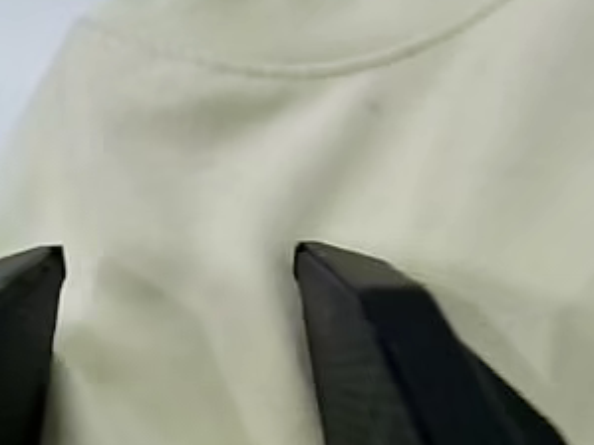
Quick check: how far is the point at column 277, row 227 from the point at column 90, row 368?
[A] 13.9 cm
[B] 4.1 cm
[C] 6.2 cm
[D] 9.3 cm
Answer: B
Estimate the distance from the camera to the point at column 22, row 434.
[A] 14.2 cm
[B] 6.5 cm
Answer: B
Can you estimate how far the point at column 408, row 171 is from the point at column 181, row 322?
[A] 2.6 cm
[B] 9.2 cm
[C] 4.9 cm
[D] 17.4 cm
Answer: C
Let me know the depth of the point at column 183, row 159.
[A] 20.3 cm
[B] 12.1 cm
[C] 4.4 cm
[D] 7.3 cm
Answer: B
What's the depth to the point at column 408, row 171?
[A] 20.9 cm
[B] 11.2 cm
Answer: B
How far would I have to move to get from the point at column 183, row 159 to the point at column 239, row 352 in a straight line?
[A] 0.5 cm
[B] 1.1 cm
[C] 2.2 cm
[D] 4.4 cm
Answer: D
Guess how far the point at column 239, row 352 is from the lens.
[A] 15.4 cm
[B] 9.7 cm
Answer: B
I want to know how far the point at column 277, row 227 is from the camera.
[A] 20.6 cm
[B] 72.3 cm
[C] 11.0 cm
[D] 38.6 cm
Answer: C
